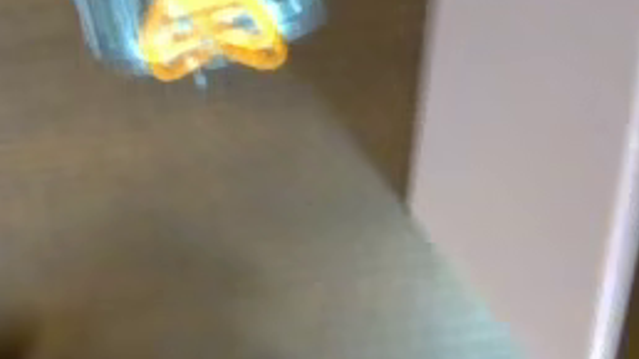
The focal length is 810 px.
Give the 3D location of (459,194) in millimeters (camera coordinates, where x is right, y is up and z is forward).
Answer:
(37, -4, 217)

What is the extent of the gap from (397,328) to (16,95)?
14.0 centimetres

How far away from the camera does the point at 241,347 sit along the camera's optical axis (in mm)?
260

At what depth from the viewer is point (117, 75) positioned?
0.712 ft

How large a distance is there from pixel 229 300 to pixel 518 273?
9.8cm

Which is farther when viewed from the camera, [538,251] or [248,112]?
[248,112]

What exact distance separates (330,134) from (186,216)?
0.159 feet

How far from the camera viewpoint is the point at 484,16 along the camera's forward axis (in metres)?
0.199

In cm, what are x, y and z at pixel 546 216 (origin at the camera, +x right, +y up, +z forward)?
(4.9, -0.8, 17.5)

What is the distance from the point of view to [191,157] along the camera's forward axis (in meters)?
0.231

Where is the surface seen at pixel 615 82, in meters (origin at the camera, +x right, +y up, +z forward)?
(0.055, 0.018, 0.148)

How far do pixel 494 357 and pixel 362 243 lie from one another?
0.069 m

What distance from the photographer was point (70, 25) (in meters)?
0.209

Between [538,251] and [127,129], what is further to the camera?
[127,129]

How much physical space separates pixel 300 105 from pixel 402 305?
0.257ft

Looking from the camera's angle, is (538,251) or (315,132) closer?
(538,251)

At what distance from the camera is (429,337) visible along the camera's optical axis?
0.275 metres

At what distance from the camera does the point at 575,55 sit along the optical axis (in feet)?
0.525

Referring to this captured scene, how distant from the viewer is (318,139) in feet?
0.780

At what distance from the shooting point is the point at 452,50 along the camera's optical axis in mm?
218
